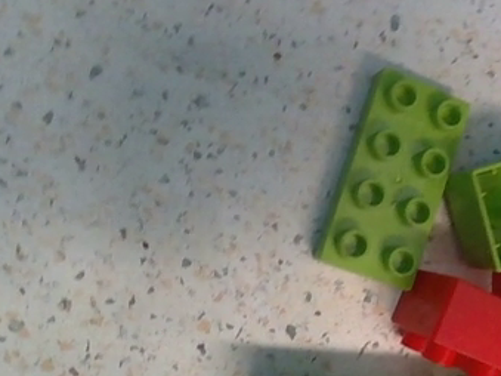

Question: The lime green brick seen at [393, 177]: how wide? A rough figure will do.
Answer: about 3 cm

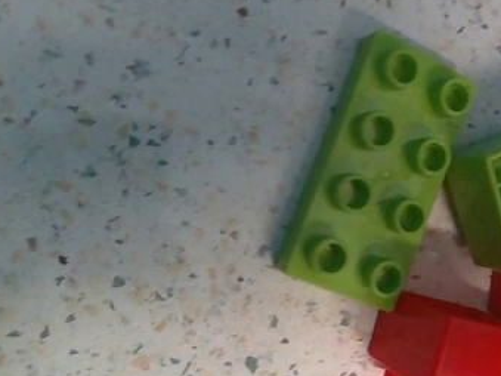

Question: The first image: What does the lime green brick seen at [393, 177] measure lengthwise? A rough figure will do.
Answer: about 6 cm

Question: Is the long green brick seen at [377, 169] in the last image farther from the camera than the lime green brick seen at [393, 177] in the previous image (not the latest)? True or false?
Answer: false

